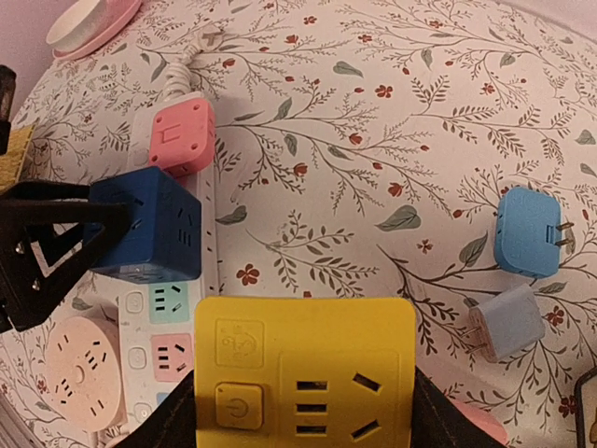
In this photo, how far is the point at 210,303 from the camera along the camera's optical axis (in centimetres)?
8.2

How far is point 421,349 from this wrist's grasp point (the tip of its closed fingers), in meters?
0.14

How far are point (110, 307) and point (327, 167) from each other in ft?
0.74

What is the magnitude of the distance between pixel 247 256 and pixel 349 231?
7.9cm

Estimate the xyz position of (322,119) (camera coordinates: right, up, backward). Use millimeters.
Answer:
(19, 89, -269)

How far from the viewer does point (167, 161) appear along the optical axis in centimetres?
22.4

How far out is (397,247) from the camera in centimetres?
22.3

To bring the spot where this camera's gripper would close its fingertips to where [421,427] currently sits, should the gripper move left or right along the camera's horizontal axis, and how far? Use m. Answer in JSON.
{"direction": "right", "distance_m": 0.032}

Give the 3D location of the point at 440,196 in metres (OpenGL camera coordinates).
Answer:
(0.109, 0.020, -0.229)

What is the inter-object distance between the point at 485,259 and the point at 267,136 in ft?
0.68

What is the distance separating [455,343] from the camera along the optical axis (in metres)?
0.19

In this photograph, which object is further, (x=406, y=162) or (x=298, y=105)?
(x=298, y=105)

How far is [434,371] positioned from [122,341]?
0.23 meters

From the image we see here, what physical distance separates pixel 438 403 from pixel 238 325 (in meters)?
0.06

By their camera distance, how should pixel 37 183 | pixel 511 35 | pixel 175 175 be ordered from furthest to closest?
pixel 511 35 > pixel 175 175 > pixel 37 183

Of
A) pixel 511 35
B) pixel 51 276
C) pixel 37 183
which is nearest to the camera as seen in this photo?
pixel 51 276

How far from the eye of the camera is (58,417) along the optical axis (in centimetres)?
21.4

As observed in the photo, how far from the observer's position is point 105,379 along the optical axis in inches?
7.63

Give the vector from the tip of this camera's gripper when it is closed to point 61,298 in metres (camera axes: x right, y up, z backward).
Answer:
(-0.127, 0.012, -0.039)

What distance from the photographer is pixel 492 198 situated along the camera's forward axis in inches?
8.71

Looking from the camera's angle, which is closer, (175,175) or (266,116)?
(175,175)

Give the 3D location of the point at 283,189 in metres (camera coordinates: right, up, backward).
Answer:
(-0.014, 0.026, -0.253)

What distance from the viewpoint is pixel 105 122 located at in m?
0.32

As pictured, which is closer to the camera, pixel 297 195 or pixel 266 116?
pixel 297 195

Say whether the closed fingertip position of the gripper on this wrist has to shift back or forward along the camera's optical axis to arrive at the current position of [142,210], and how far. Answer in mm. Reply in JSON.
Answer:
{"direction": "forward", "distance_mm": 71}

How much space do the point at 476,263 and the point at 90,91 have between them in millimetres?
497

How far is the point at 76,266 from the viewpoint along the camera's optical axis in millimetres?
139
